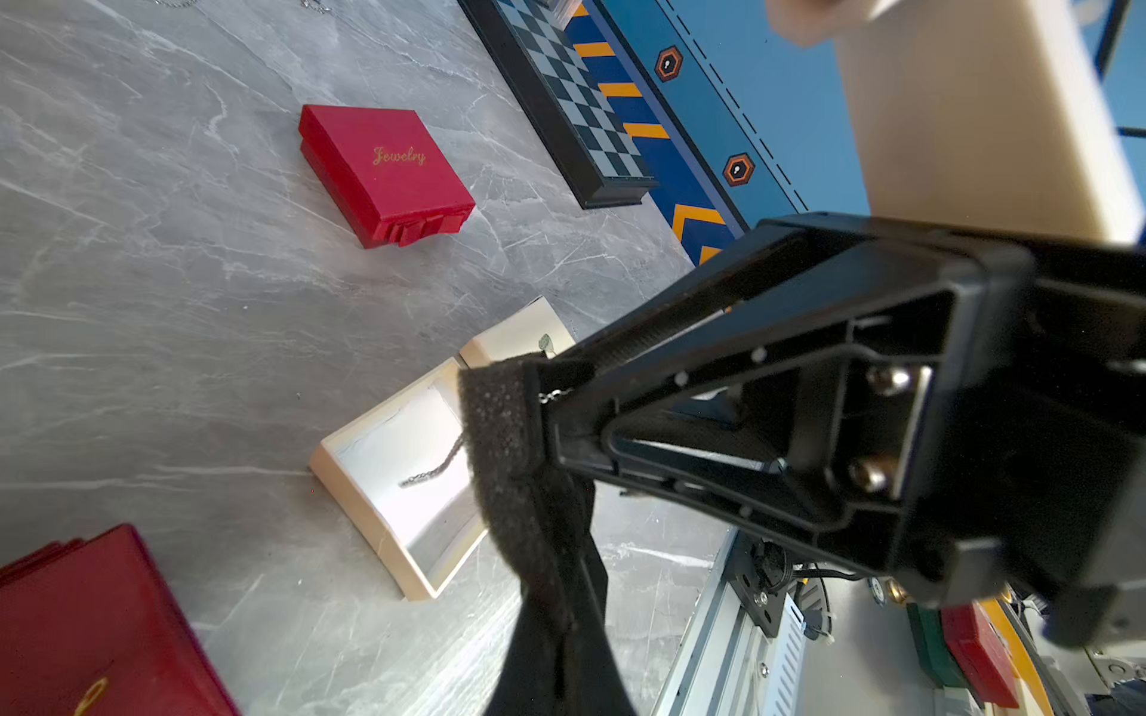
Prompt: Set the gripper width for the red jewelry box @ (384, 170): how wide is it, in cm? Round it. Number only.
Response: 9

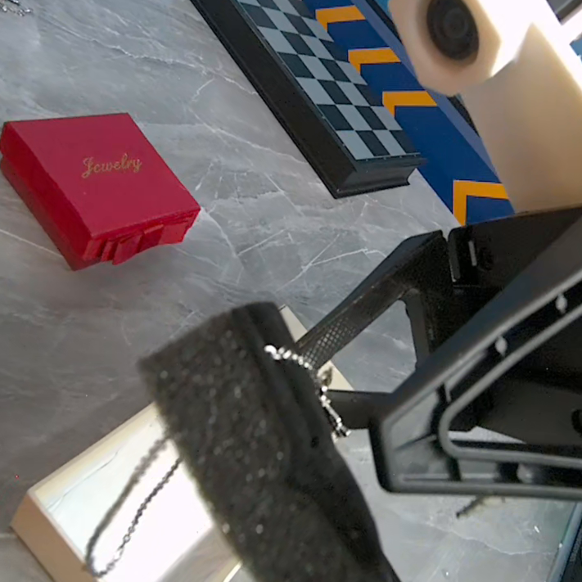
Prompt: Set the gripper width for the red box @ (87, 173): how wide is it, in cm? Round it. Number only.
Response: 9

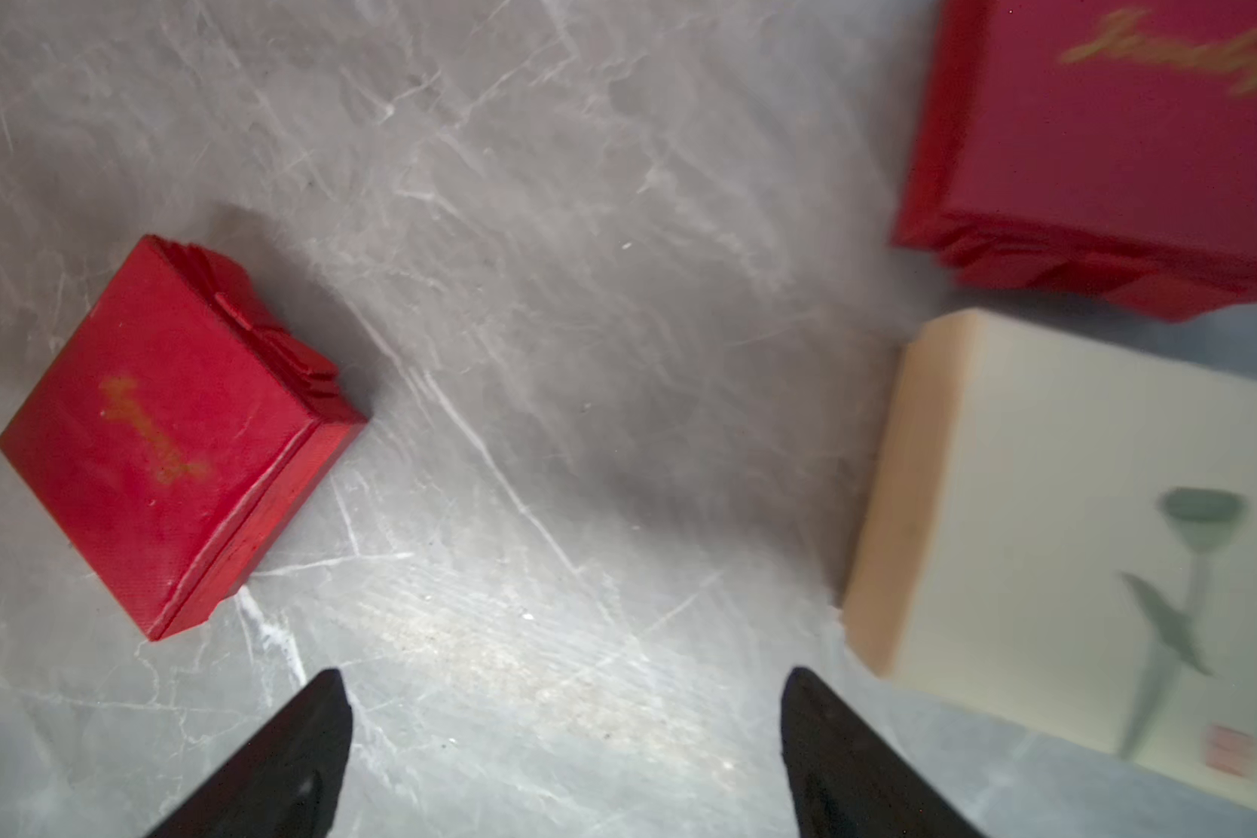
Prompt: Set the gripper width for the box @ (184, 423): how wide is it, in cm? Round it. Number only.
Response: 9

